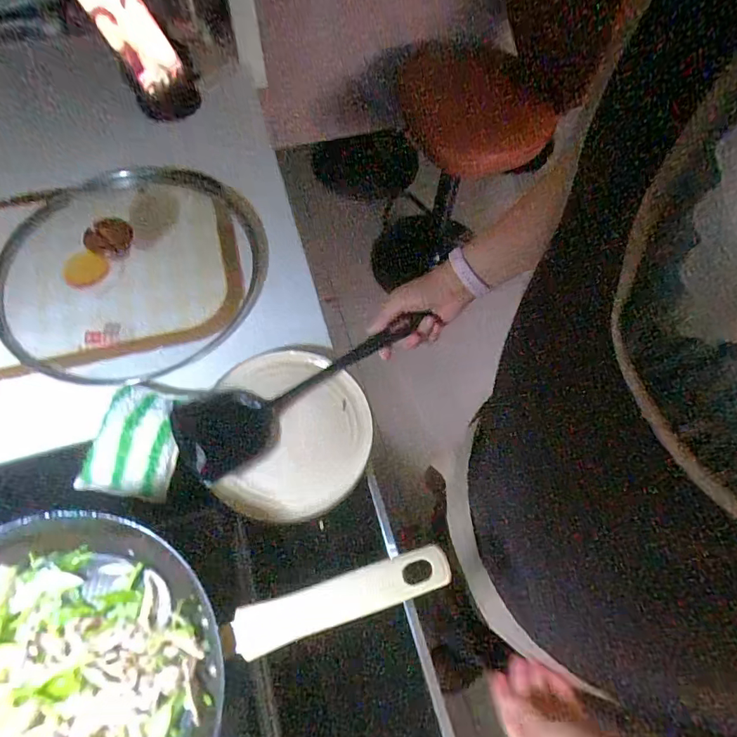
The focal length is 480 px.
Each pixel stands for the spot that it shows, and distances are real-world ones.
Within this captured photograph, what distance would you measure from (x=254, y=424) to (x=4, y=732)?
314 mm

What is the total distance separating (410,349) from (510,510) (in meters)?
0.246

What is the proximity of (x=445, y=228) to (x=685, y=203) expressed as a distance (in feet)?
1.006

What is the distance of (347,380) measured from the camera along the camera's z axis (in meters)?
0.572

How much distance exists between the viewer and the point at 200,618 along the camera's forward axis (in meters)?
0.397

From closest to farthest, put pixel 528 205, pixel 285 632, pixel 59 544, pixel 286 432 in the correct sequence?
pixel 285 632
pixel 59 544
pixel 528 205
pixel 286 432

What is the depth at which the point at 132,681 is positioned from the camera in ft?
1.235

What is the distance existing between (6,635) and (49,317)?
363mm

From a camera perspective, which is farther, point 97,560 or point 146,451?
point 146,451

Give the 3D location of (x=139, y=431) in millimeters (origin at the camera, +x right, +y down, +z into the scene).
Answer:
(-245, 68, 511)

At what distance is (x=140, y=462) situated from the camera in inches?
19.86

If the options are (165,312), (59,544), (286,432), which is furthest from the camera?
(165,312)

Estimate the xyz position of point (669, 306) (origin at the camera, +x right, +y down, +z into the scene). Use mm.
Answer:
(138, -29, 219)

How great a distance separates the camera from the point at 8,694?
1.182 ft

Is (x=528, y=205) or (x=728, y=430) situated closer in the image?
(x=728, y=430)

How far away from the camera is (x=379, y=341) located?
1.893ft

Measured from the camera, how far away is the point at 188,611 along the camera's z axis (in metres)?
0.399

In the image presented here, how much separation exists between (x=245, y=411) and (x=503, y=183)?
0.363 meters

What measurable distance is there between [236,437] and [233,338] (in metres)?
0.144

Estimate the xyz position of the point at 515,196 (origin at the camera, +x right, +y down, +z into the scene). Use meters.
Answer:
(0.147, -0.171, 0.475)

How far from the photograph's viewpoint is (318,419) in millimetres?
558

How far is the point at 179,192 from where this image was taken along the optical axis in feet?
2.252

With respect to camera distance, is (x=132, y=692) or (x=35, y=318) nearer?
(x=132, y=692)
